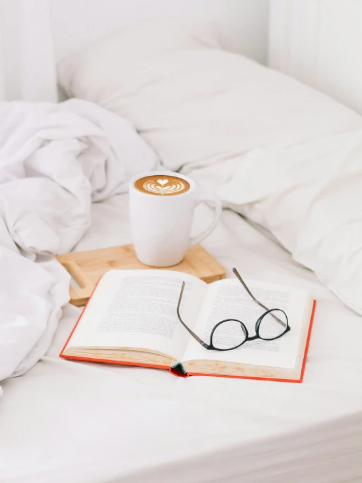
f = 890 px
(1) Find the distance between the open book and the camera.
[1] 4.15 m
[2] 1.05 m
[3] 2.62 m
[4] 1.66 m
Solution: 2
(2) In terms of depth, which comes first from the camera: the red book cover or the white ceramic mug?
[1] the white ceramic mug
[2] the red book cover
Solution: 2
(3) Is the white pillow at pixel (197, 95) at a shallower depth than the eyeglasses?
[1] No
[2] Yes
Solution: 1
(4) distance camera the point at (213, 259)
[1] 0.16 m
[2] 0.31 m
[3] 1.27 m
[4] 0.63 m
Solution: 3
